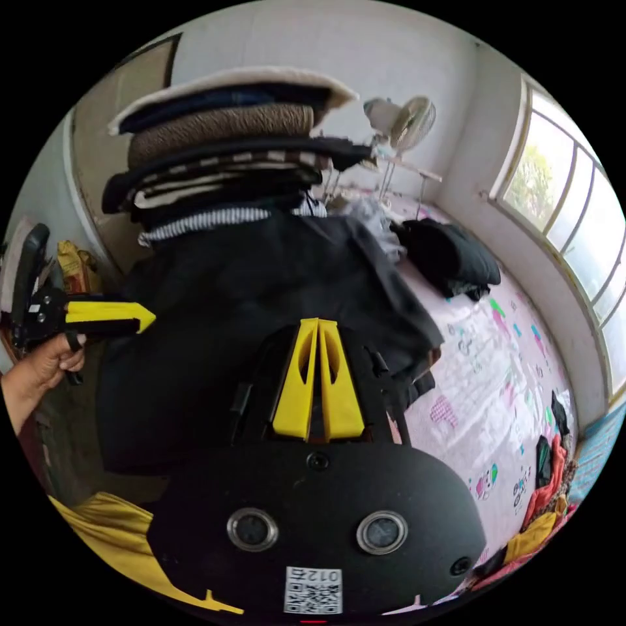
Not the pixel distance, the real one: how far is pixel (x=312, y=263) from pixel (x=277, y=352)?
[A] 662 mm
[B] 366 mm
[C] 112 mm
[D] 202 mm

[D]

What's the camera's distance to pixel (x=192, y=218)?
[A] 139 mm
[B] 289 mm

[B]

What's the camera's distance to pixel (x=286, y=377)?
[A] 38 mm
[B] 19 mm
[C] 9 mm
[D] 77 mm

[D]

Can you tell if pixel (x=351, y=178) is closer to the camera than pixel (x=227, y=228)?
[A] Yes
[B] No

[B]

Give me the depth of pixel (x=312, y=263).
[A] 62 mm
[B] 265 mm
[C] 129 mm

[B]

